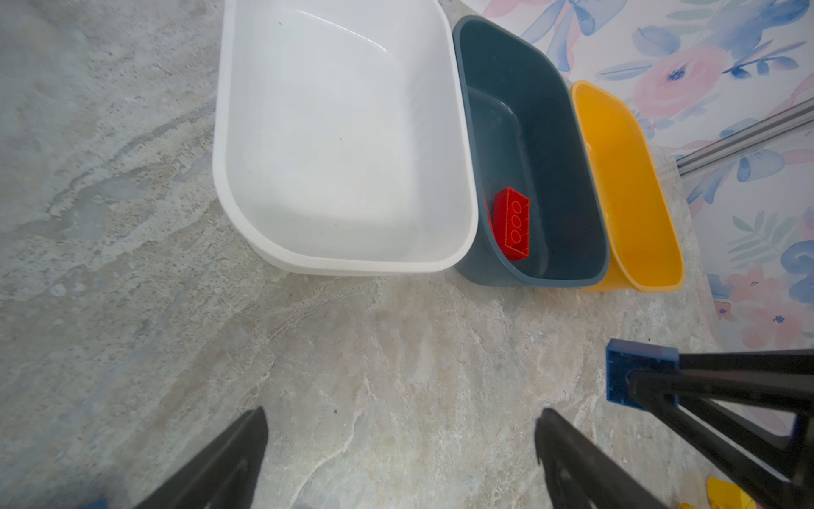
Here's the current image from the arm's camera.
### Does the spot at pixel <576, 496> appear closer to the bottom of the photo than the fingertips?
yes

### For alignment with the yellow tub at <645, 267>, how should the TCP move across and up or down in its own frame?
right: 13.0 inches, then down: 3.6 inches

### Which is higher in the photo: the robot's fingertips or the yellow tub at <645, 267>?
the yellow tub at <645, 267>

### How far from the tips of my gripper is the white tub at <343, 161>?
7.8 inches

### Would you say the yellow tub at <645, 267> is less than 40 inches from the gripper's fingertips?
yes

